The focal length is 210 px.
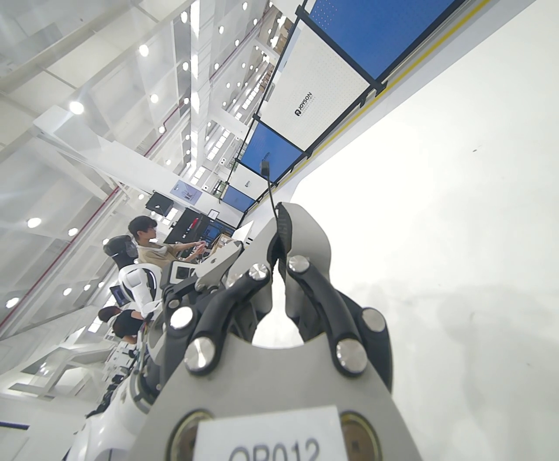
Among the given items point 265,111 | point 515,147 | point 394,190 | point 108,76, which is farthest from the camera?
point 108,76

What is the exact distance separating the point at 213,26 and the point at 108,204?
526.3 centimetres

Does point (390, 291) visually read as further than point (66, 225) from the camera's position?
No

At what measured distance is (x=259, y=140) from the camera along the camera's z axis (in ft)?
10.918

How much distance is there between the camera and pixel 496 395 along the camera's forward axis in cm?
12.2

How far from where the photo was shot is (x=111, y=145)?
371.8 cm

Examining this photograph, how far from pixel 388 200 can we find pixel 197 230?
4.165m

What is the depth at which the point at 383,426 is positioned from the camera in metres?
0.045

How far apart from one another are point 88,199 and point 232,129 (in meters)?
4.246

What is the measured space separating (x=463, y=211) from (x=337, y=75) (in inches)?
98.39

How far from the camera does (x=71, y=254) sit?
4742 millimetres

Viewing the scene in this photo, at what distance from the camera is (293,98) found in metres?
2.525

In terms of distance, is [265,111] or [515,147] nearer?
[515,147]

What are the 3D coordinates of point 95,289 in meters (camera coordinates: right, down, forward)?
(-5.561, 2.069, 5.714)

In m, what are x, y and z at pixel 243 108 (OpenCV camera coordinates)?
(-1.235, -3.498, 6.136)

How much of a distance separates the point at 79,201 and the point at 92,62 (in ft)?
10.017

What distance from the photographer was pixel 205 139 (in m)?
6.189

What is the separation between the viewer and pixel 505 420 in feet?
0.375

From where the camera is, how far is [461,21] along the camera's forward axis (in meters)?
1.402

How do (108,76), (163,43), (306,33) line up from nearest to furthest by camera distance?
(306,33), (108,76), (163,43)

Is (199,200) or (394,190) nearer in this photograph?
(394,190)

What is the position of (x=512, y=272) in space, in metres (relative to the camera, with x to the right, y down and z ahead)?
(0.171, 0.039, 0.146)

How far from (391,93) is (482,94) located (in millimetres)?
1978
